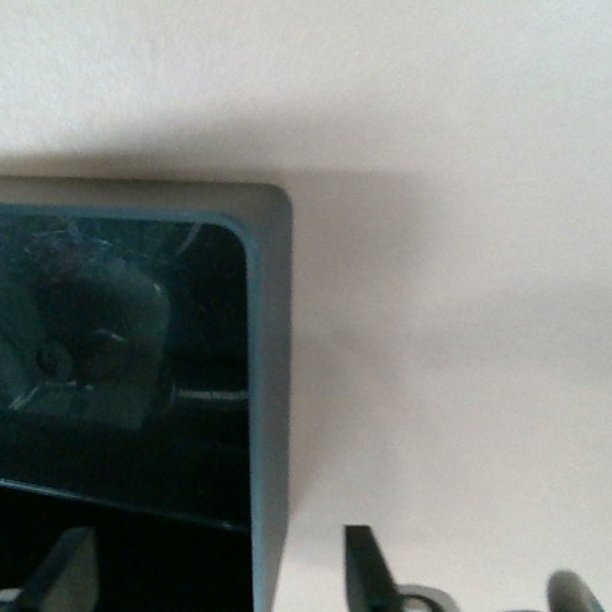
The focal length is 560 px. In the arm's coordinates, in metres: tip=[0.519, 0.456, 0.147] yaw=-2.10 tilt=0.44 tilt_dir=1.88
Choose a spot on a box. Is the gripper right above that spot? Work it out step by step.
Box: pixel (28, 360)
Where the gripper would land: (251, 476)
Error right in the picture ≈ -0.171 m
Error up in the picture ≈ -0.027 m, after correcting for the viewing angle (in raw pixels, the point is above the landing spot)
Picture right, in the arm's axes = (cos(yaw), sin(yaw)) = (cos(-2.10), sin(-2.10)) = (-0.505, -0.863)
Picture up, in the arm's axes = (-sin(yaw), cos(yaw)) = (0.863, -0.505)
Move = error right × picture right + error up × picture up = -0.171 × (-0.505, -0.863) + (-0.027) × (0.863, -0.505) = (0.063, 0.161) m
Goal = tip + move = (0.519, 0.456) + (0.063, 0.161) = (0.582, 0.617) m
Distance to move = √(0.063² + 0.161²) = 0.173 m
Lined up (within 0.02 m)? 0.173 ≥ 0.02, so no
